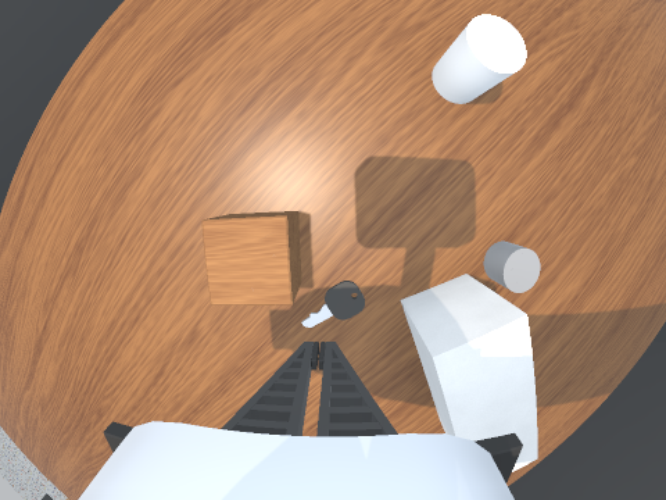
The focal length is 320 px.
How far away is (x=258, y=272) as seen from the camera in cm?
14.8

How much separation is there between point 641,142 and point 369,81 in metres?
0.245

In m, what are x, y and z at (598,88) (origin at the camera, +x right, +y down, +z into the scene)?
(0.208, -0.129, 0.163)

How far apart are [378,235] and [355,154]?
5.0cm

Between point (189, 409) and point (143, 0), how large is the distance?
32.4 centimetres

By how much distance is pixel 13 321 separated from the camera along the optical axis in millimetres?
209

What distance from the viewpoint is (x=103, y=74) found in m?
0.169

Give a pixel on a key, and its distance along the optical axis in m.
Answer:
(339, 304), 0.192 m

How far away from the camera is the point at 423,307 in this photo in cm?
17.1

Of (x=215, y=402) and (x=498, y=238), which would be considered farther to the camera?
(x=215, y=402)

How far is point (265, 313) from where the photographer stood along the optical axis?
19.8cm

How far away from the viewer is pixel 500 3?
15.6 centimetres

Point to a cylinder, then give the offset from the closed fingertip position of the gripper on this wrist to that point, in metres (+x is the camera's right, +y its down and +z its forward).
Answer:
(512, 265), offset (0.110, -0.035, 0.022)

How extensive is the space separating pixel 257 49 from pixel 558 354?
0.316 meters

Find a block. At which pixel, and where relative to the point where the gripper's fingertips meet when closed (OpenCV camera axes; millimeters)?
(253, 259), offset (-32, -40, 8)

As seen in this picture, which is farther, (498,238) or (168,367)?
(168,367)

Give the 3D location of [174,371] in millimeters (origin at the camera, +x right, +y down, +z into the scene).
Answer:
(-122, 92, 208)

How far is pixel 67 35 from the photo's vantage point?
26.7 cm

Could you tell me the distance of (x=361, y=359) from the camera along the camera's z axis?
203 mm
